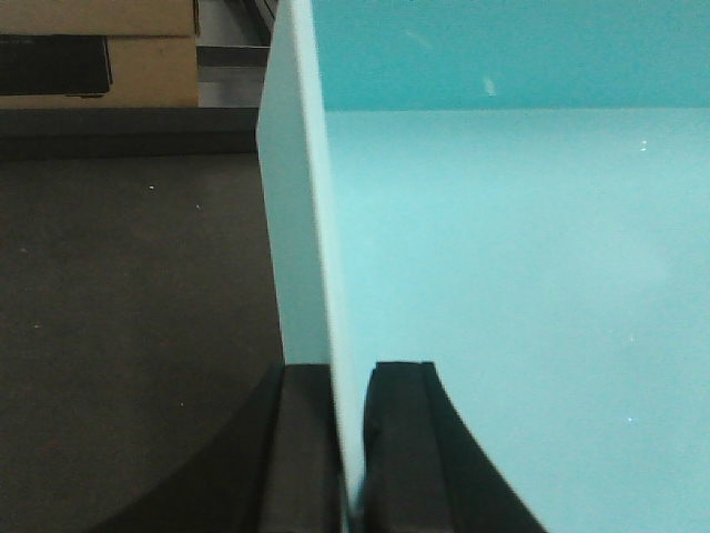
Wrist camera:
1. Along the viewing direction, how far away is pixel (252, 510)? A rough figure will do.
approx. 67 mm
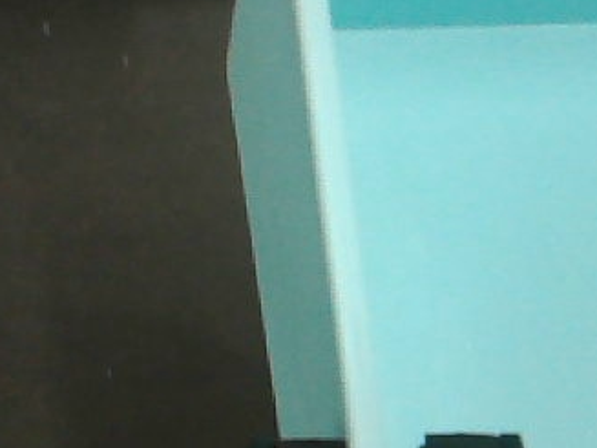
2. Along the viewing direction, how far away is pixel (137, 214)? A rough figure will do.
approx. 647 mm
